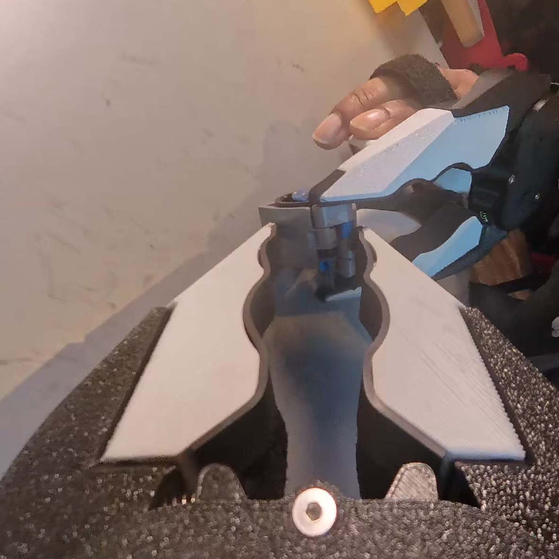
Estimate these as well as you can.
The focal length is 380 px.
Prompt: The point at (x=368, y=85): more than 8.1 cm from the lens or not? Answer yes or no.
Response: yes

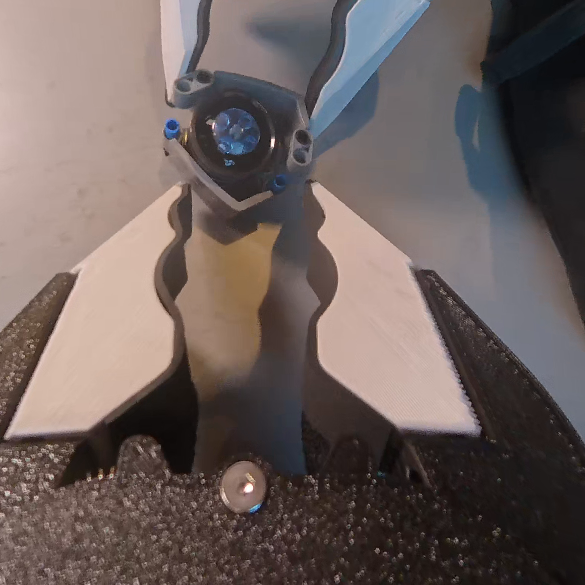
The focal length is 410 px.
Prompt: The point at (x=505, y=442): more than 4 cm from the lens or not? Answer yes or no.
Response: yes

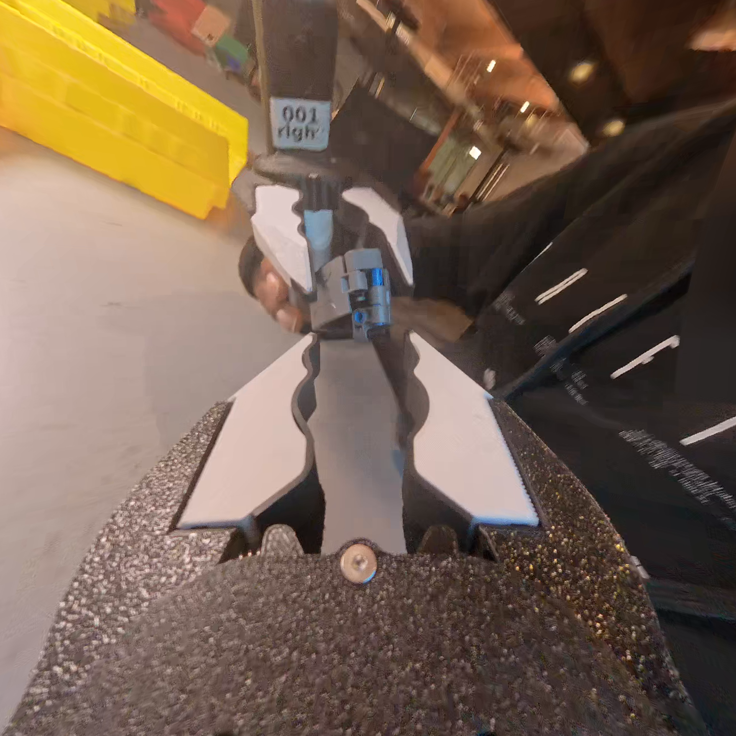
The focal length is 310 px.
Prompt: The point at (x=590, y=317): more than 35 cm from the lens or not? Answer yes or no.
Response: no

